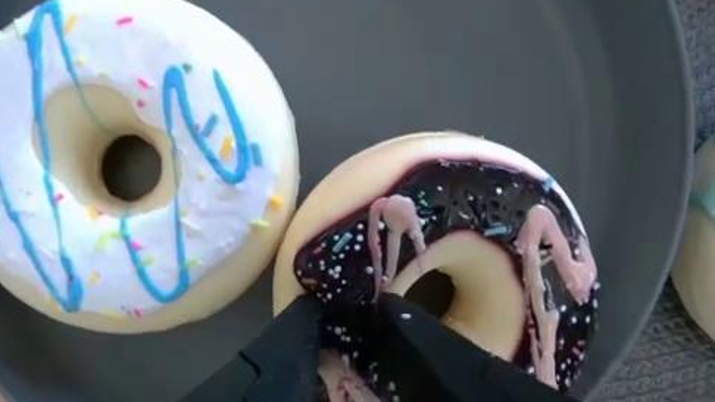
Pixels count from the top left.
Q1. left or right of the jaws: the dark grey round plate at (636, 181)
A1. right

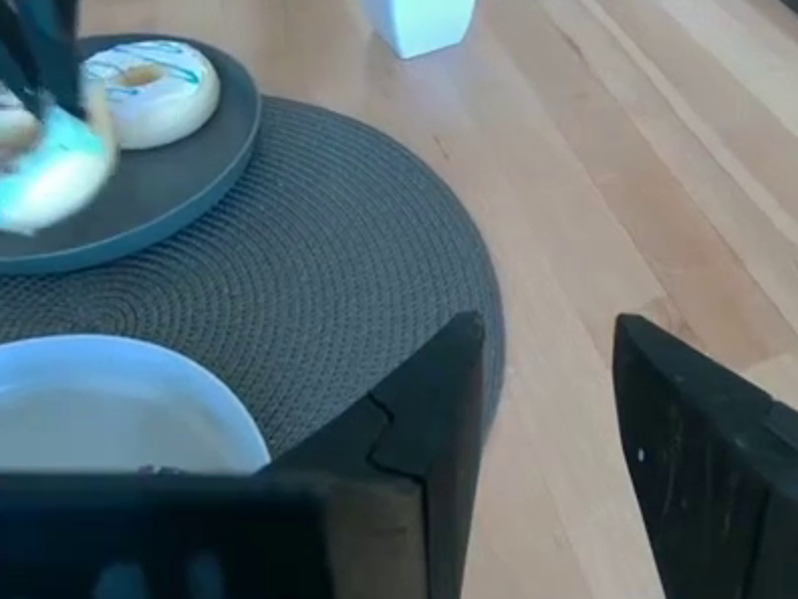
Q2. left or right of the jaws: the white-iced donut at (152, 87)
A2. left

